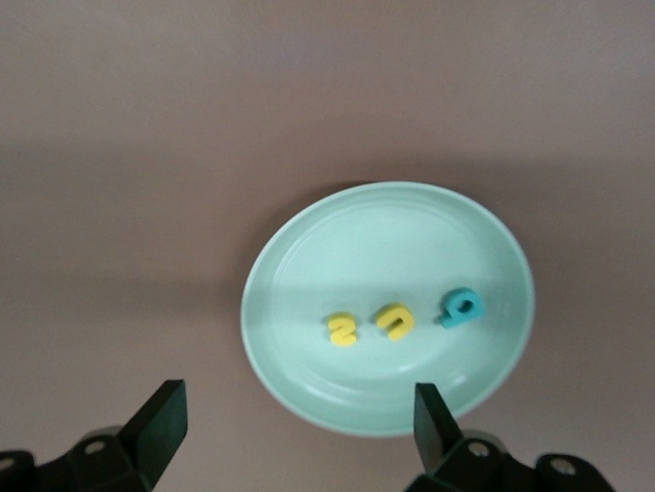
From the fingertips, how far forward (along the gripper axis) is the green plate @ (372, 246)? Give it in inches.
4.5 in more.
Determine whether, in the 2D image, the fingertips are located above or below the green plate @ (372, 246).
The fingertips appear below the green plate @ (372, 246) in the 2D image.
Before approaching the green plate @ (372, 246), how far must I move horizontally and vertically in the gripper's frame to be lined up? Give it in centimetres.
The gripper should go 4.1 cm to the right and 4.8 cm up.
